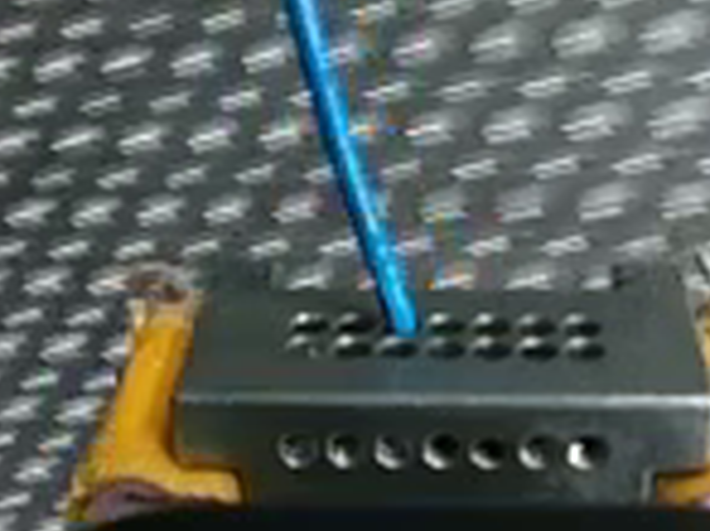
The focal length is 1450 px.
What is the distance between the camera and the connector at (437,378)? No need to be exact. -> In this image, the depth of the connector at (437,378) is roughly 0.11 m.
The point at (519,470) — depth? No need to be exact. -> The z-distance from the camera to the point at (519,470) is 0.11 m.
How far back from the lens is the point at (553,224)? No need to be exact. -> Looking through the camera, the point at (553,224) is about 0.37 m away.
The point at (36,504): less than 0.7 m from camera? -> Yes
